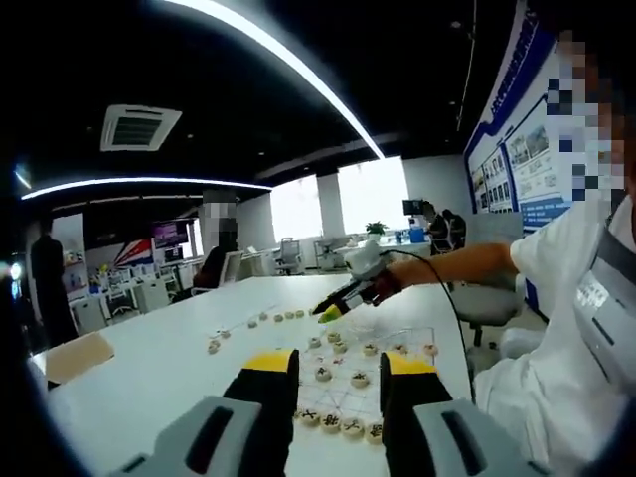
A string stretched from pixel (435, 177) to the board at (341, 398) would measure 5.03 meters.
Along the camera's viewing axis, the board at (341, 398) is 0.25 meters out.
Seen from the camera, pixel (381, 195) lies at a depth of 4.70 meters.
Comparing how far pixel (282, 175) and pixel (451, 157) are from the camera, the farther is pixel (282, 175).
